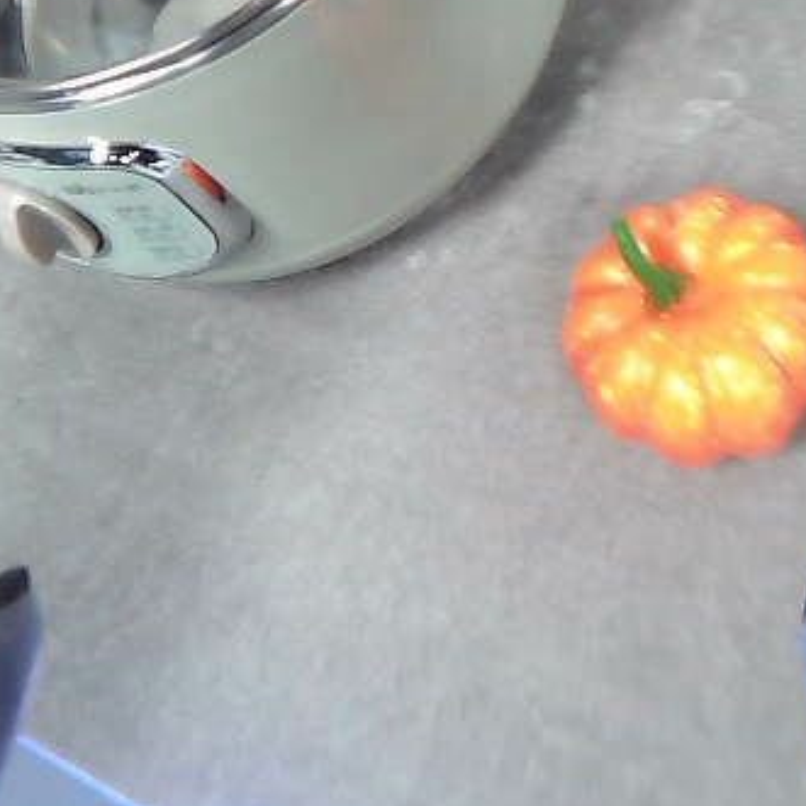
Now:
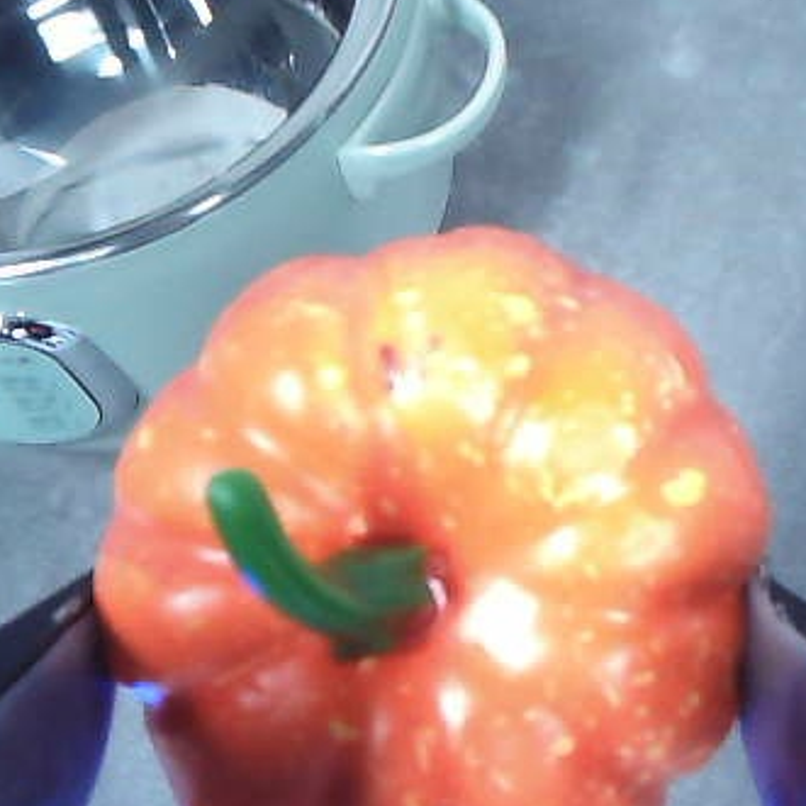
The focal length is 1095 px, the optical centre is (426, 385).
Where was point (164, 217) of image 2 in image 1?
[256, 16]
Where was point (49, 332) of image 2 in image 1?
[155, 156]
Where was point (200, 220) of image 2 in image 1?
[291, 14]
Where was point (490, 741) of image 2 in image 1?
moved
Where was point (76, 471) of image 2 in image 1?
[214, 304]
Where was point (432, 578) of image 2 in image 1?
moved
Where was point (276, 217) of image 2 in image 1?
[369, 11]
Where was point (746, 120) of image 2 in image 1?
out of view
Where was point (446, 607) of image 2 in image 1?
moved
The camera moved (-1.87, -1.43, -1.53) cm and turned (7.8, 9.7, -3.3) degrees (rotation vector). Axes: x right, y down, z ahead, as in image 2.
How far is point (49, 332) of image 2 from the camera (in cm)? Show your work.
Same point in image 1: (155, 156)
Lens distortion: small
Without the rotation = (155, 156) rotated by (-7.8, -9.7, 3.3) degrees = (-34, 279)
Disparity in x = -34 - 49 = -83 px
Pixels from centre = -34 - 426 = -460 px
Depth = (focal length * move right - pixels from centre * move ahead) / disparity = (1095 * (-1.87) - (-460) * (-1.53)) / (-83) = (-2047.65 - 703.8) / (-83) = -2751.45 / (-83) = 33.1 cm
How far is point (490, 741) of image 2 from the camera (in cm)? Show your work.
Same point in image 1: it moved, so can't triangulate
Depth by eye: about 9.9 cm
